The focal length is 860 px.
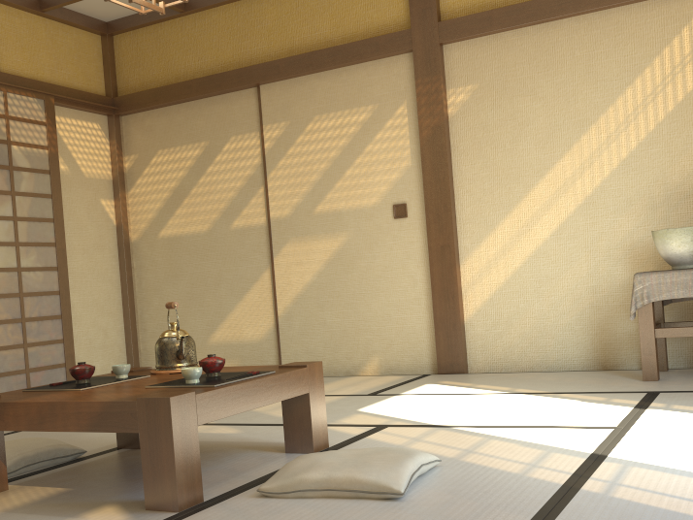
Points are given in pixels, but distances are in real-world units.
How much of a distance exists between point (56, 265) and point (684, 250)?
427 cm

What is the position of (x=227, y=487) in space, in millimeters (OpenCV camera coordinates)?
(-398, 764, 2841)

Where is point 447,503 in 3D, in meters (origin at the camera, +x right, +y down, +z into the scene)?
(0.29, 0.70, 2.45)

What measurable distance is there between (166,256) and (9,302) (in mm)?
1465

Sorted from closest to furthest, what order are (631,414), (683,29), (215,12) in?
(631,414), (683,29), (215,12)

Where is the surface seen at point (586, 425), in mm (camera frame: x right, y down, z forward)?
(977, 676, 3544)

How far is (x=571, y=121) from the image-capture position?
5570 millimetres

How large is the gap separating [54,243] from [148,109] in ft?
4.68

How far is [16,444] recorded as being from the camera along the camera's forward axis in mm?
3560

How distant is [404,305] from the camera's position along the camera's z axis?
6.07 m

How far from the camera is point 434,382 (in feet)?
17.7

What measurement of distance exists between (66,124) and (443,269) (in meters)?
3.17

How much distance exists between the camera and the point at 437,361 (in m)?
5.88

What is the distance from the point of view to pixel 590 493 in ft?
8.09

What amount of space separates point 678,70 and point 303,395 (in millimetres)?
3338

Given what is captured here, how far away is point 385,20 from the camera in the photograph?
6.12m

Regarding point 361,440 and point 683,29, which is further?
point 683,29

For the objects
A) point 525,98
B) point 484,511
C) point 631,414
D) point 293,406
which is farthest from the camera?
point 525,98

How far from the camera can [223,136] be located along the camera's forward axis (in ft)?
22.1

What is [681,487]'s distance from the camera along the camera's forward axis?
8.09 ft

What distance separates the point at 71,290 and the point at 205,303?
3.43 ft

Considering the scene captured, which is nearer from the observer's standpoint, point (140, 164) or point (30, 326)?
point (30, 326)
